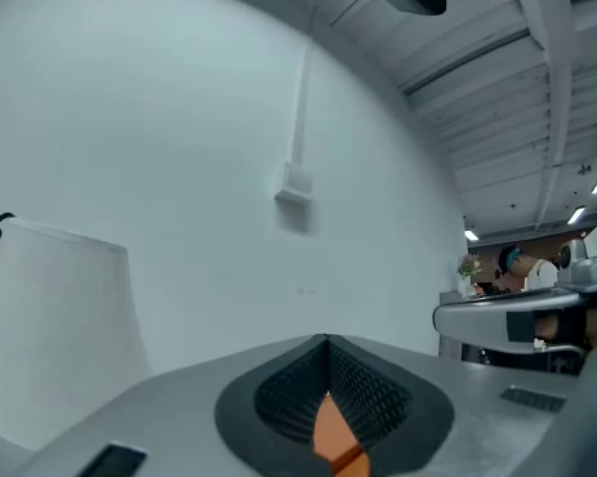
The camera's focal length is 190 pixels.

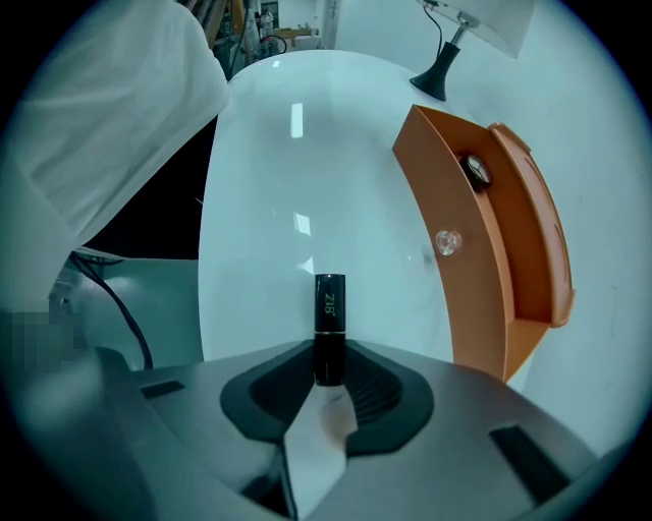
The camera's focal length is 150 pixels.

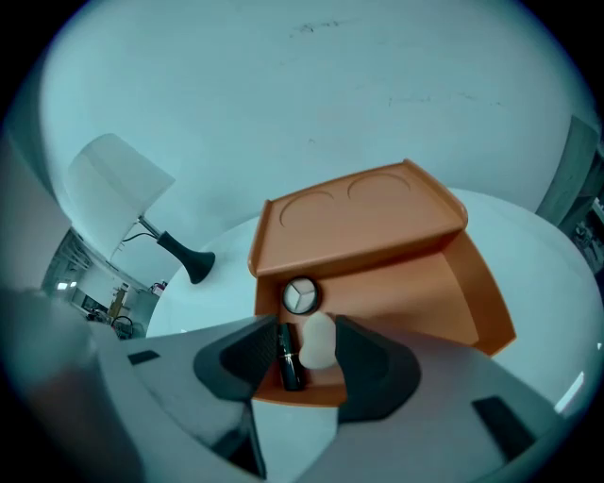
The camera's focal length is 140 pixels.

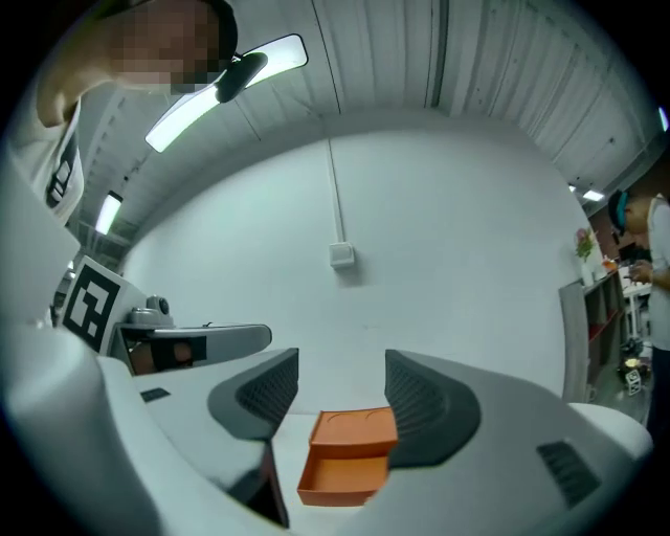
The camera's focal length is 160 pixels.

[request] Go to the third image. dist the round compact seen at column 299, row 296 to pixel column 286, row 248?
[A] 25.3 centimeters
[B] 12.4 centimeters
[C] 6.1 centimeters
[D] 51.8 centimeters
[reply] C
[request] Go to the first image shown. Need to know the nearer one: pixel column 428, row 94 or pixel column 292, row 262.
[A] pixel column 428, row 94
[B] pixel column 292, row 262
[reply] B
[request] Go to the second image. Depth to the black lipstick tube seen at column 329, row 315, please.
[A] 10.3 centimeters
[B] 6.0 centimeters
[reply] A
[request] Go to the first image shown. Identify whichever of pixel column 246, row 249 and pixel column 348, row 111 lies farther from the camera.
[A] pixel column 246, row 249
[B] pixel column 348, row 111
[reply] B
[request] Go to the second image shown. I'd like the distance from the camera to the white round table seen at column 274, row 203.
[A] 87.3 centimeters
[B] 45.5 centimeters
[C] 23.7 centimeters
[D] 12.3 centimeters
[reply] D
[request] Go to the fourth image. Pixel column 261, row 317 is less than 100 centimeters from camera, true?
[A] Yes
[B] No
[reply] A
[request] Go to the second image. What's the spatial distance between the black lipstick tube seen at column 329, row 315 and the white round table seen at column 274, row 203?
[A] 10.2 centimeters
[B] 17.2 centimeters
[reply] A
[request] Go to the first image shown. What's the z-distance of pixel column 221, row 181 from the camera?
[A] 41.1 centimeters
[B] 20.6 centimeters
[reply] A
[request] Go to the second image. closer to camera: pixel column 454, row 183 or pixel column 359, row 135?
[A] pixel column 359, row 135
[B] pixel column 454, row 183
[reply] B
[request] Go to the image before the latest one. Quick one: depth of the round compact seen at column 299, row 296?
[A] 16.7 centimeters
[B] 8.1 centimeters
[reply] A
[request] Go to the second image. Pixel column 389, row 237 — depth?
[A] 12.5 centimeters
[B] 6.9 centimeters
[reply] A
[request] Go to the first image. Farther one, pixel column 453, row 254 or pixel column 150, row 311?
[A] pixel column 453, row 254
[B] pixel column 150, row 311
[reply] A
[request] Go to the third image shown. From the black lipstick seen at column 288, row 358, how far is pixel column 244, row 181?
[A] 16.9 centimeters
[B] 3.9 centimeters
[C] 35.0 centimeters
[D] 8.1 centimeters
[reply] C
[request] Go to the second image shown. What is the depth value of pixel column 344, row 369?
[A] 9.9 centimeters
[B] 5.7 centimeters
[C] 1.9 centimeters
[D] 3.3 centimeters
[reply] A
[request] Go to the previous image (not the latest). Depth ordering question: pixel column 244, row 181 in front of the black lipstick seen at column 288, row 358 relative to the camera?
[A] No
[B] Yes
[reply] A
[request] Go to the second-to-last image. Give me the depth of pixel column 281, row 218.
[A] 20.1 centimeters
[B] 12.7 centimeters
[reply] A
